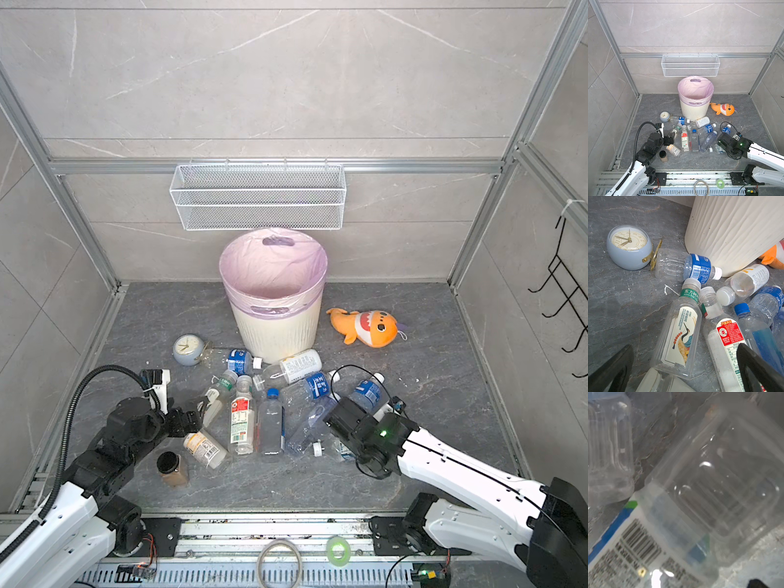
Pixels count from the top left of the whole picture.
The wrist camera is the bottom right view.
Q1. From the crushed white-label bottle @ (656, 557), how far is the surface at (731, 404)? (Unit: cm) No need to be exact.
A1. Estimated: 11 cm.

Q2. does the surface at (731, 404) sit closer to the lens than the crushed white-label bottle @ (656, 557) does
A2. no

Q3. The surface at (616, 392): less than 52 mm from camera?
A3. no

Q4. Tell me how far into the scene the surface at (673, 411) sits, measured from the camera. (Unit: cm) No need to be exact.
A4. Roughly 15 cm.

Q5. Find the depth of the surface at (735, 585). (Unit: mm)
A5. I'd say 167 mm.

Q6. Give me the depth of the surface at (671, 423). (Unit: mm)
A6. Close to 151 mm.

